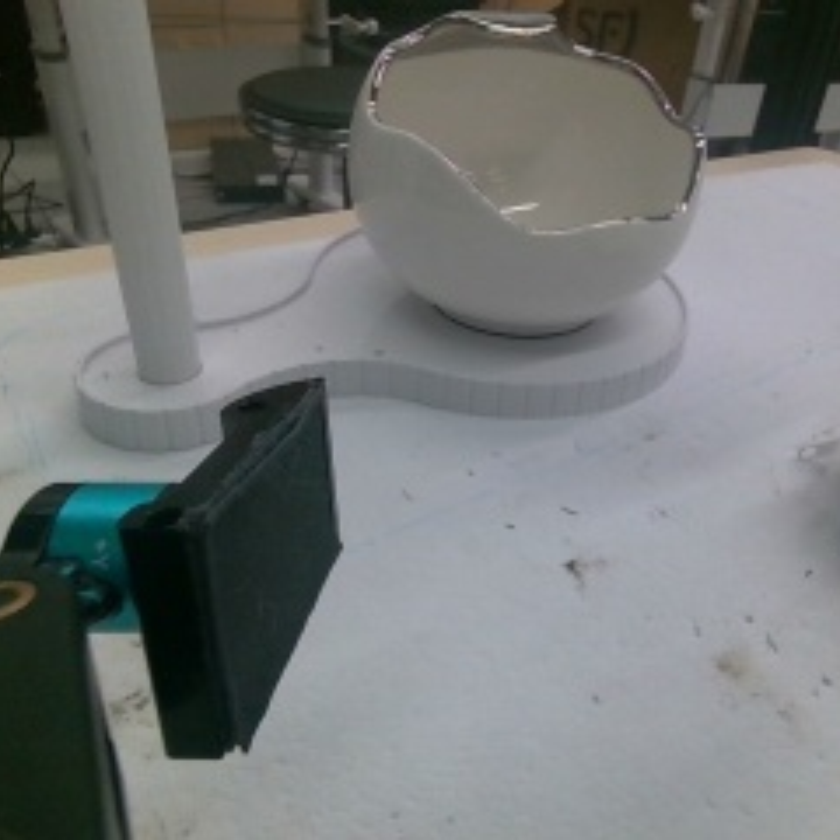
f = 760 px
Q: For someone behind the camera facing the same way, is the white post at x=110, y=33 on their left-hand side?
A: yes
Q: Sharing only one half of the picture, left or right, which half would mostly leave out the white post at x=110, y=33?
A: right
